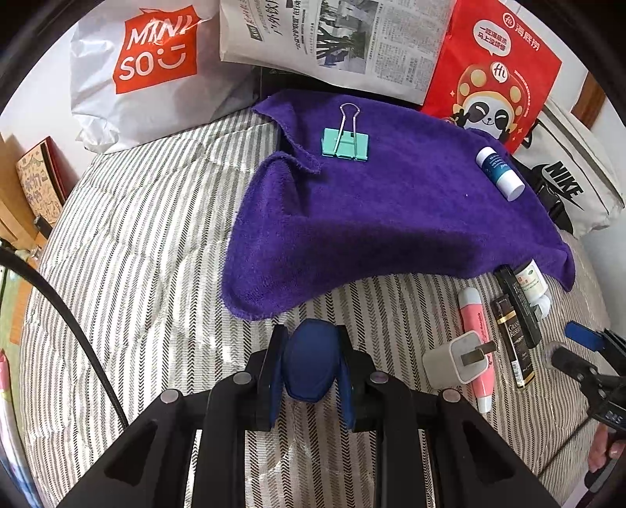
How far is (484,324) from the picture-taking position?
0.129 metres

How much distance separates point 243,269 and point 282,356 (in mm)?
51

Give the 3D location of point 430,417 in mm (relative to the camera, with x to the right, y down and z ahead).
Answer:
(40, 48, 60)

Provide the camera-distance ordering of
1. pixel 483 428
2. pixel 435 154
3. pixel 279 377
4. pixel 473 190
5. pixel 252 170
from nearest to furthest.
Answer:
pixel 483 428 < pixel 279 377 < pixel 252 170 < pixel 473 190 < pixel 435 154

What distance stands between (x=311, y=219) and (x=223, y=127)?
0.197 metres

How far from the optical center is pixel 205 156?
197 mm

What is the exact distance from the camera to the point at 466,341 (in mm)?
106

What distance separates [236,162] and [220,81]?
0.345 ft

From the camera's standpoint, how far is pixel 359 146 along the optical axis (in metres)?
0.196

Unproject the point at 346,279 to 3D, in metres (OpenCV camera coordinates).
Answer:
(0.022, 0.005, 0.142)

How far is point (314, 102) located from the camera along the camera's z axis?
216 mm

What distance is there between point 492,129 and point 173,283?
452mm

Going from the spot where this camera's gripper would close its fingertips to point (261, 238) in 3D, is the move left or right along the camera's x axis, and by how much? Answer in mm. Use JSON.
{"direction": "left", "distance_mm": 24}

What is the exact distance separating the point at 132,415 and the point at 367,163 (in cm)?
26.1

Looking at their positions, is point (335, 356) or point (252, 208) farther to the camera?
point (252, 208)

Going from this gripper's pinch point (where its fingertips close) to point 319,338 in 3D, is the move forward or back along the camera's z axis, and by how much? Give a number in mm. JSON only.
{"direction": "back", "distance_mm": 30}

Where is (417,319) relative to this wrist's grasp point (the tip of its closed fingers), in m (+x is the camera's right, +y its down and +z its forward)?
(0.068, -0.004, 0.008)

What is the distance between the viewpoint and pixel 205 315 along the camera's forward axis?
0.412ft

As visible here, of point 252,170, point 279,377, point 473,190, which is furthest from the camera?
point 473,190

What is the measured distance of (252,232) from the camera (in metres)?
0.124

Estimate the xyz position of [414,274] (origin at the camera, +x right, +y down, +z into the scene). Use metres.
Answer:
(0.072, 0.002, 0.153)

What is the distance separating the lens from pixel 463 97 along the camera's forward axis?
0.211m

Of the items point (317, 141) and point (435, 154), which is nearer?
point (317, 141)

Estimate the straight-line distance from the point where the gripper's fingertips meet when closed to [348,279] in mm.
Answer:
40

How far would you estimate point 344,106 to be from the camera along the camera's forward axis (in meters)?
0.223

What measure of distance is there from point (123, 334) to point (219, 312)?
67 mm

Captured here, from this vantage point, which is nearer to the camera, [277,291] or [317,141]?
[277,291]
